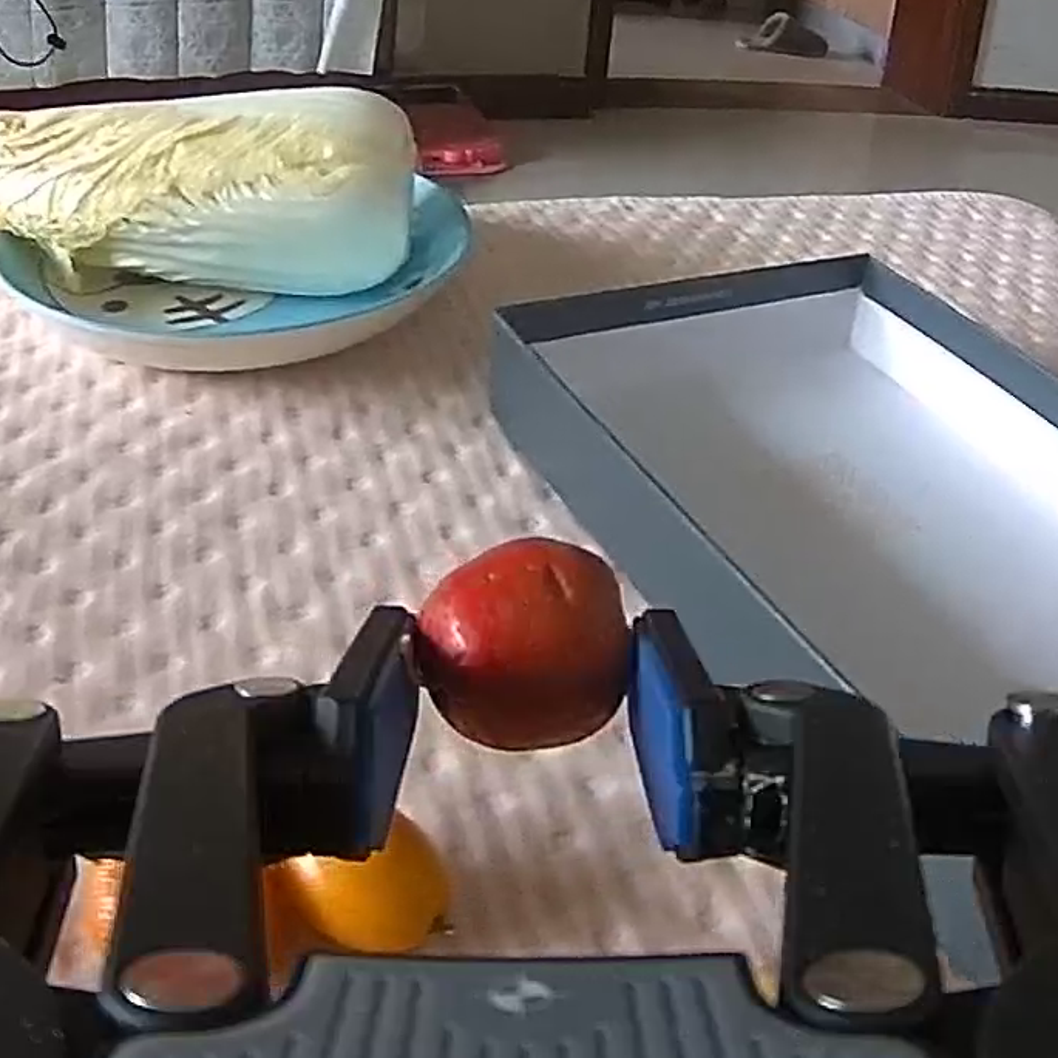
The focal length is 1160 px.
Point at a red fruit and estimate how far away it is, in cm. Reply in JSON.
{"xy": [524, 643], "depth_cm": 14.2}
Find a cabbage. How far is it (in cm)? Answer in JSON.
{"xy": [266, 190], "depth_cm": 43.1}
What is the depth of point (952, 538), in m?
0.362
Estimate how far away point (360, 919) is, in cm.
20.9
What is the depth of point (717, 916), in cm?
23.5
